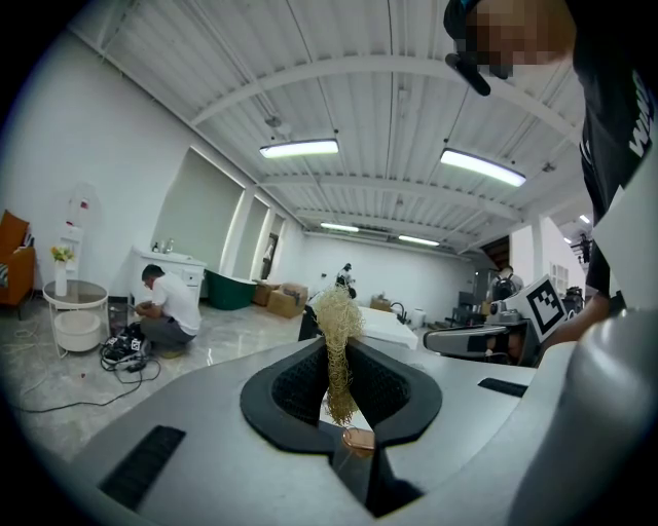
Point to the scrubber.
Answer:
(338, 340)

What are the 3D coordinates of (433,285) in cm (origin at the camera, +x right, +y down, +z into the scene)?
(320.6, 77.4, 451.8)

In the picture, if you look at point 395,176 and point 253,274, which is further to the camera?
point 253,274

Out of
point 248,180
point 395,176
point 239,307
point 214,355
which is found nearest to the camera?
point 214,355

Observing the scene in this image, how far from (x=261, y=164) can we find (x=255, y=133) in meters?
0.870

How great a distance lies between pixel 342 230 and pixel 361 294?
2.128m

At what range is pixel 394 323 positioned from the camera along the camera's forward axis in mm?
2021

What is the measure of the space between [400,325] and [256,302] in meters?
2.877

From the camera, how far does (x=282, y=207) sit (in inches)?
173.00

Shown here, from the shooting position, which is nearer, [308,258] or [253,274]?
[253,274]

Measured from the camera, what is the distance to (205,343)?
129.8 cm

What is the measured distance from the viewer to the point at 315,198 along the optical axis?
12.581 feet

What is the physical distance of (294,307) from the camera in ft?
9.802

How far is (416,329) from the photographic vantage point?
4.067 meters

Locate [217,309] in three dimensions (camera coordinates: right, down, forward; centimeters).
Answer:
(-202.1, 84.6, 227.8)

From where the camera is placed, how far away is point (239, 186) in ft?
9.526

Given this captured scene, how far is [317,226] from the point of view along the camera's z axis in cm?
502.8

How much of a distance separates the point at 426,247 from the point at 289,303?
14.176ft
